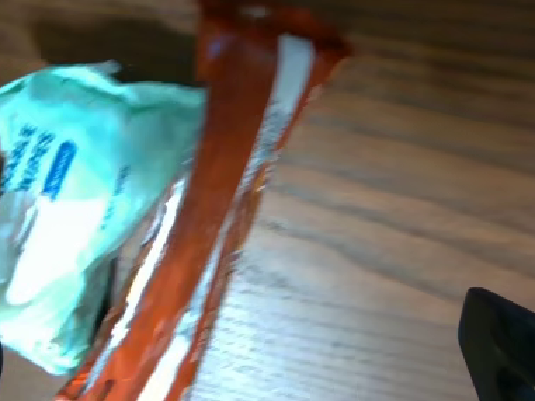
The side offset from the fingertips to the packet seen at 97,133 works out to 3.5 centimetres to the left.
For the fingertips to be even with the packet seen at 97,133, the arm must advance 5.3 centimetres.
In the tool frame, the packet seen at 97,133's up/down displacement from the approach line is 2.7 centimetres up.
